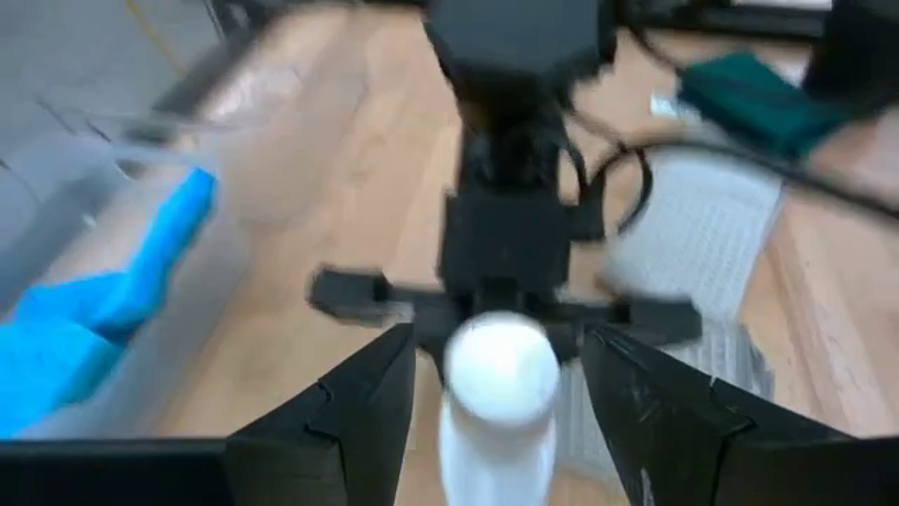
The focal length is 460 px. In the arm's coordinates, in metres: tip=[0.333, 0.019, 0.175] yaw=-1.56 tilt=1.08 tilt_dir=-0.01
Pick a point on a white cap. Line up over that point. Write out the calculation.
White cap: at (492, 368)
Where the gripper would land: below the image
Gap right in the image ≈ 0.002 m
Gap up in the image ≈ 0.010 m
Image right, in the arm's axes = (cos(yaw), sin(yaw)) = (cos(-1.56), sin(-1.56)) = (0.011, -1.000)
Image up, in the arm's axes = (-sin(yaw), cos(yaw)) = (1.000, 0.011)
Move = gap right × image right + gap up × image up = 0.002 × (0.011, -1.000) + 0.010 × (1.000, 0.011) = (0.010, -0.002) m
Target = tip + move = (0.333, 0.019) + (0.010, -0.002) = (0.343, 0.017) m
Distance to move = √(0.010² + (-0.002)²) = 0.010 m
Lined up to begin with (within 0.02 m)? 0.010 < 0.02, so yes
